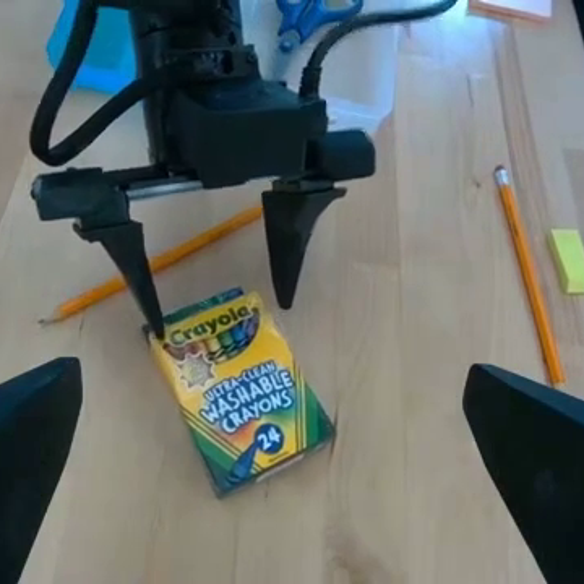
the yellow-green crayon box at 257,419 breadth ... 0.07 metres
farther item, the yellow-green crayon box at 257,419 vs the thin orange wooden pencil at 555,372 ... the thin orange wooden pencil
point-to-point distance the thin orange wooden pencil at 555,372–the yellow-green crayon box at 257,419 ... 0.20 metres
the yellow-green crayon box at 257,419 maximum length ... 0.10 metres
